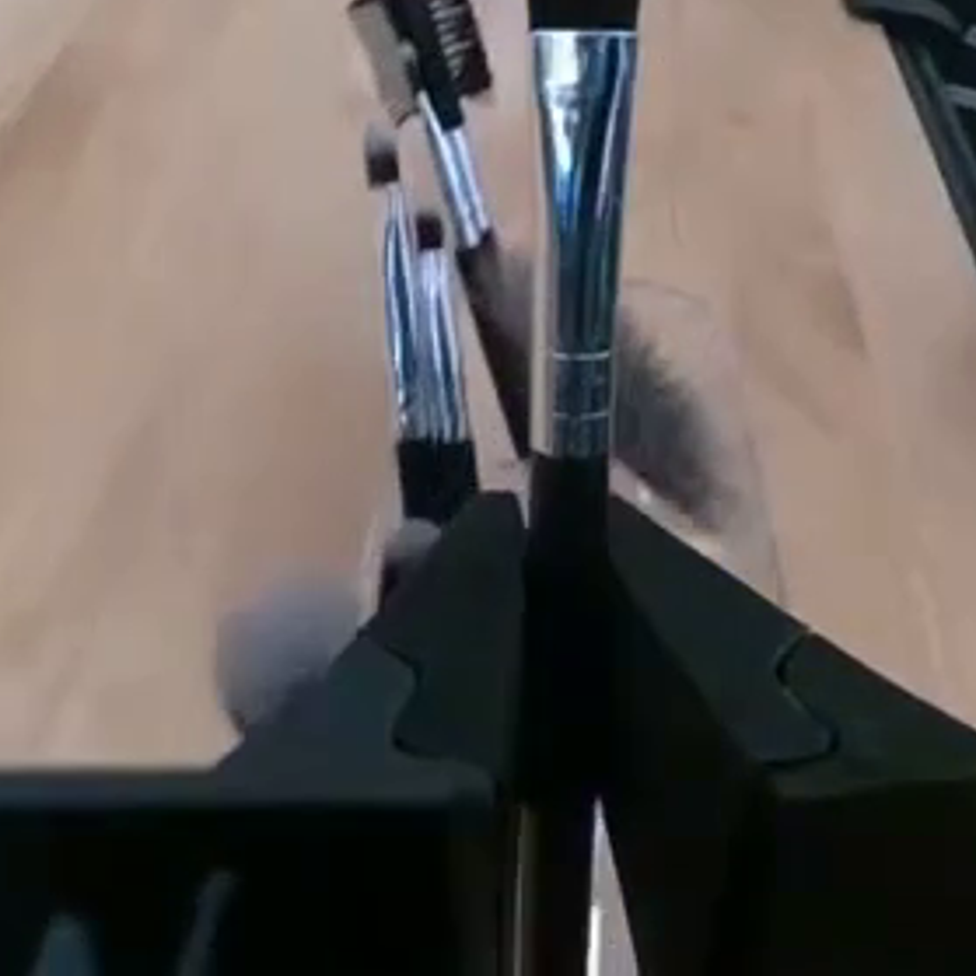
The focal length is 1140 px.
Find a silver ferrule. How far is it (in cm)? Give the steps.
Position in the image: (585, 61)
Opposite edges: (580, 456), (584, 33)
Span in pixels = √((584 − 580)² + (456 − 33)²) = 423 px
Actual span ≈ 3.3 cm
Depth = focal length × actual span / span in pixels = 1140 × 3.3 / 423 = 8.9 cm
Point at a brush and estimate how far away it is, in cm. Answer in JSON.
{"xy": [575, 348], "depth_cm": 9.0}
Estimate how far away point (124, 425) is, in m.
0.280
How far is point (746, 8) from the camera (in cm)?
53.4
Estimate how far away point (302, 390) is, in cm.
30.2
